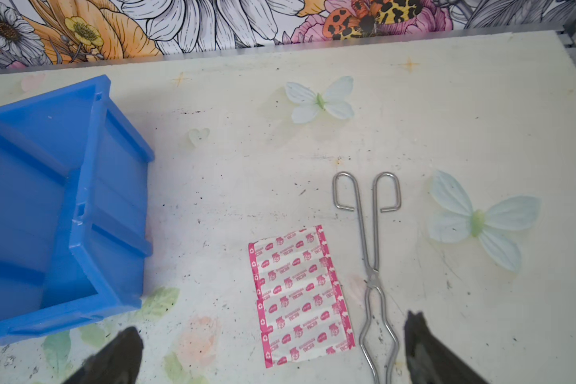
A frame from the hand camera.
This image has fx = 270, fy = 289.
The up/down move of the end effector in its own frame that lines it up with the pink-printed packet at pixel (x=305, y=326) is 145 mm down.
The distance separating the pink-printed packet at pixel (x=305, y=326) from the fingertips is 188 mm.
